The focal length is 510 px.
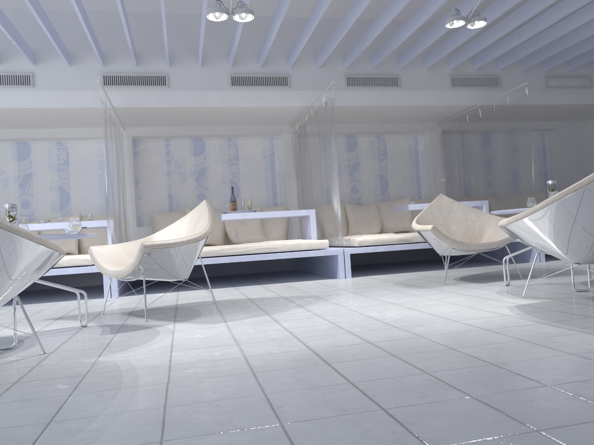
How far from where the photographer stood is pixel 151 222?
6.86 meters

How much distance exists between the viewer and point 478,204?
20.8 ft

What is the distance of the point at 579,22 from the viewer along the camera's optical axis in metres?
5.33

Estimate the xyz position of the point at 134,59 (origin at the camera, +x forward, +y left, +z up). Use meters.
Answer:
(5.52, 1.74, 1.75)

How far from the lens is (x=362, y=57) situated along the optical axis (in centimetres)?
632

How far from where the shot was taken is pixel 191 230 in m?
3.66

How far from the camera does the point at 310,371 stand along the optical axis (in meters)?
1.69

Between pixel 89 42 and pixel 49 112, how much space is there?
35.1 inches

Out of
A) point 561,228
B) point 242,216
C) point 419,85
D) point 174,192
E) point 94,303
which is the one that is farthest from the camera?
point 174,192

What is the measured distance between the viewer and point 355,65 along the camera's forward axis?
630 centimetres

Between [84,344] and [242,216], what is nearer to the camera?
[84,344]

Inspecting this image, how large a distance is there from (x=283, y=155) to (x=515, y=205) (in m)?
3.06

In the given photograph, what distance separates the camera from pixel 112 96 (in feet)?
18.6

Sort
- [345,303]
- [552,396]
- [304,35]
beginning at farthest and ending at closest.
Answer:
1. [304,35]
2. [345,303]
3. [552,396]

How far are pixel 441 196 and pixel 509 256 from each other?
1186 millimetres

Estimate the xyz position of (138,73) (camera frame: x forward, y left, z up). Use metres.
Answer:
(5.71, 1.76, 1.65)

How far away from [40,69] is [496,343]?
5.44m

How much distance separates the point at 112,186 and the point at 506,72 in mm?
5127

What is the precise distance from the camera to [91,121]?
6.25 meters

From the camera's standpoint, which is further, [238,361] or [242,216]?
[242,216]

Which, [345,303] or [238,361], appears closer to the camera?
[238,361]

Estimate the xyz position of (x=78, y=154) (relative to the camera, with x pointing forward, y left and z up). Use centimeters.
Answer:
(670, 285, 89)

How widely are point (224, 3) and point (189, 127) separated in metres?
1.74
